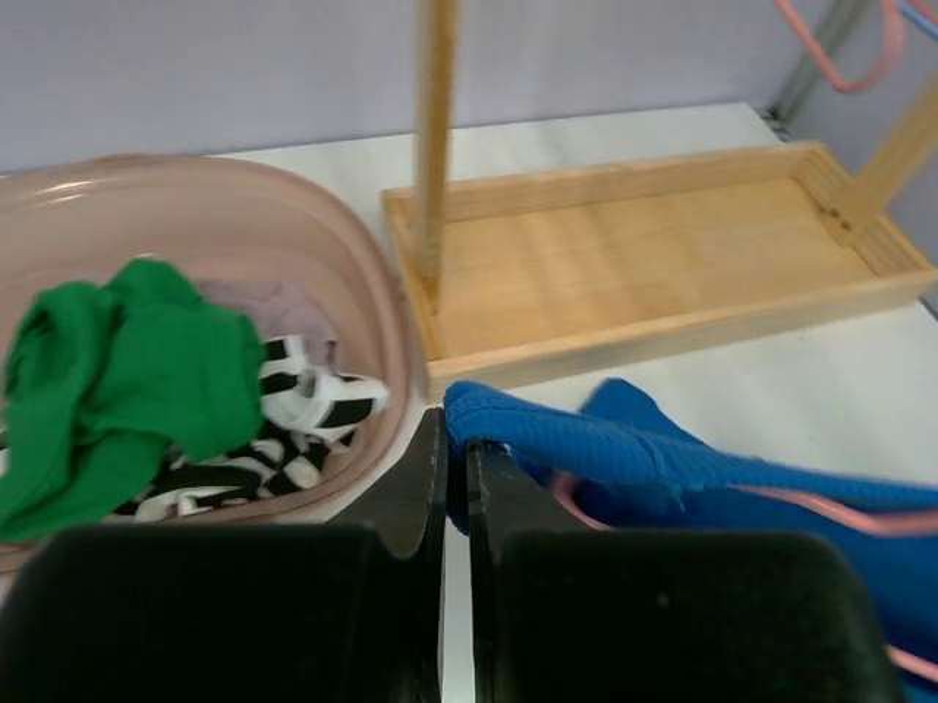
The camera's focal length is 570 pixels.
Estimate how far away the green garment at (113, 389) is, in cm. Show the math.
Real span ≈ 13.5 cm
Edges: (76, 283), (146, 483)
Apparent span = sqrt((146 - 76)^2 + (483 - 283)^2) = 212 px
Depth = focal length * real span / apparent span = 570 * 13.5 / 212 = 36.3 cm
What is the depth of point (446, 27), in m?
0.34
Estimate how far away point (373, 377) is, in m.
0.47
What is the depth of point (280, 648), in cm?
3.9
